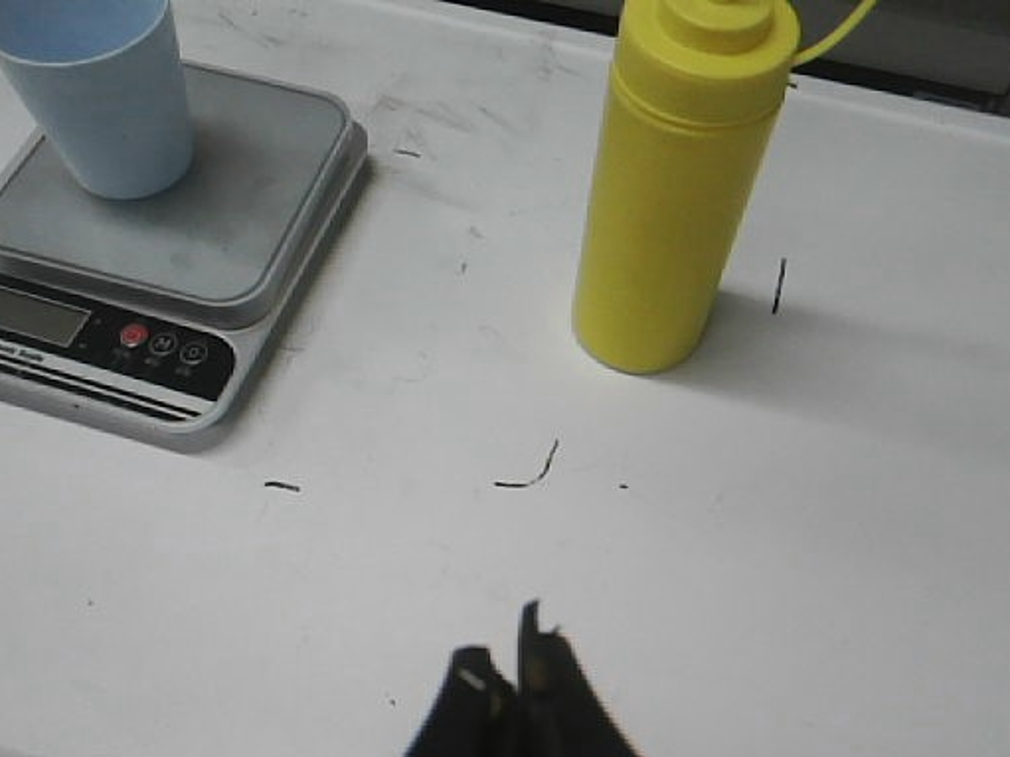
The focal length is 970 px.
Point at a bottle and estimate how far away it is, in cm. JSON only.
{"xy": [696, 84], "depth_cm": 31.8}
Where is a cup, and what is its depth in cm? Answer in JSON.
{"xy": [91, 68], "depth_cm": 37.7}
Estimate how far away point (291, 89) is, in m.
0.50
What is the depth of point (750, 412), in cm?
44.9
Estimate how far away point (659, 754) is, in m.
0.36
